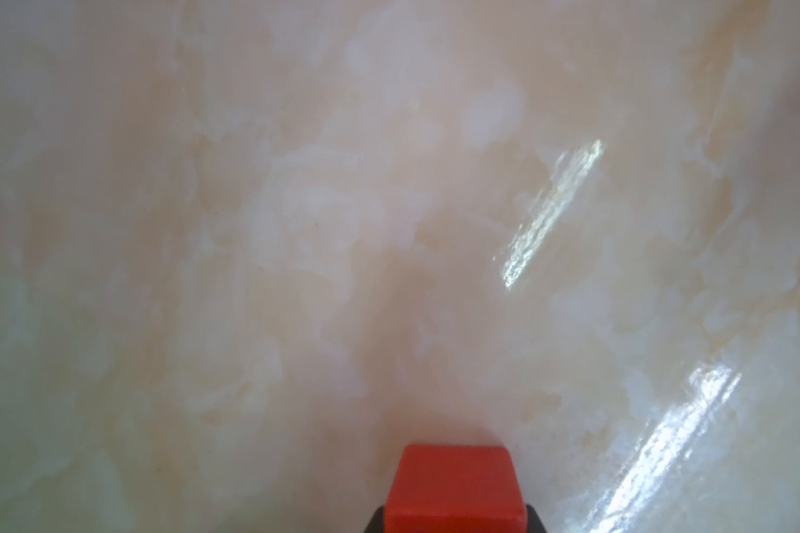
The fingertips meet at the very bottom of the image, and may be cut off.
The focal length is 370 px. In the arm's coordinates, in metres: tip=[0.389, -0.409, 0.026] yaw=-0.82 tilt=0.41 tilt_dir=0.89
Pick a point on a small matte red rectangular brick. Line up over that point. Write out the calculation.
Small matte red rectangular brick: pixel (452, 527)
Spot straight below the gripper: (454, 522)
Error right in the image ≈ 0.002 m
Error up in the image ≈ 0.012 m
Image right, in the arm's axes = (cos(yaw), sin(yaw)) = (cos(-0.82), sin(-0.82)) = (0.682, -0.731)
Image up, in the arm's axes = (-sin(yaw), cos(yaw)) = (0.731, 0.682)
Move = error right * image right + error up * image up = 0.002 * (0.682, -0.731) + 0.012 * (0.731, 0.682) = (0.010, 0.007) m
Target = tip + move = (0.389, -0.409) + (0.010, 0.007) = (0.399, -0.402) m
Length of the move = sqrt(0.010^2 + 0.007^2) = 0.012 m
Lined up before moving (within 0.02 m)? 0.012 < 0.02, so yes
